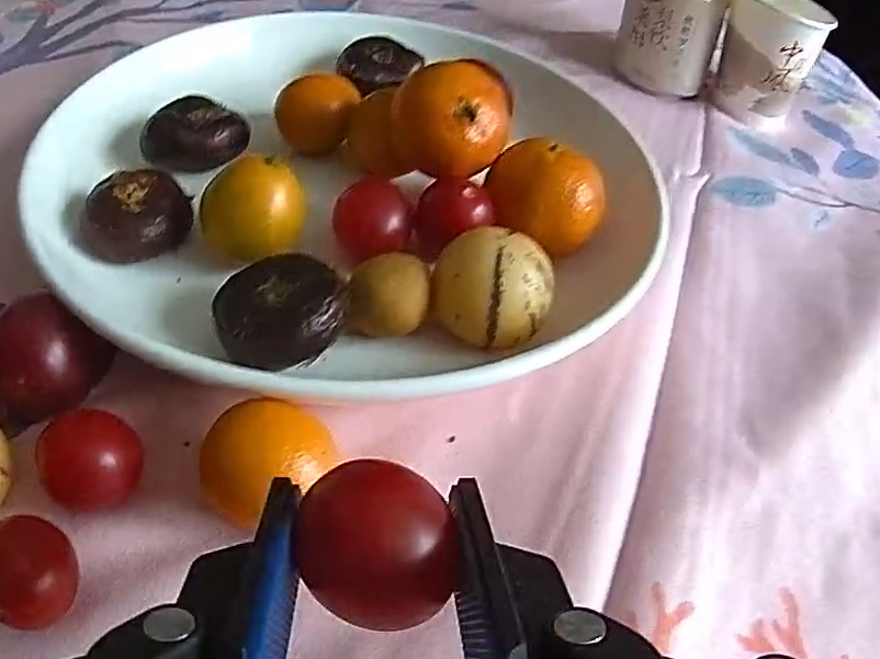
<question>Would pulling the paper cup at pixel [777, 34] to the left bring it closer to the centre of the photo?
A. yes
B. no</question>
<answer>A</answer>
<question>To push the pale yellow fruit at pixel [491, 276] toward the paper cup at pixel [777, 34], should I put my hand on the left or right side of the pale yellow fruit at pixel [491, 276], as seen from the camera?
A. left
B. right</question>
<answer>A</answer>
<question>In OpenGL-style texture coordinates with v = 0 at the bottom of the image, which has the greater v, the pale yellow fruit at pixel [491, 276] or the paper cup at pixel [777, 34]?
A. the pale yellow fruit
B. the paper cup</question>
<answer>B</answer>
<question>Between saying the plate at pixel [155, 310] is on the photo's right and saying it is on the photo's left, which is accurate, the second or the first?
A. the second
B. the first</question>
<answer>A</answer>
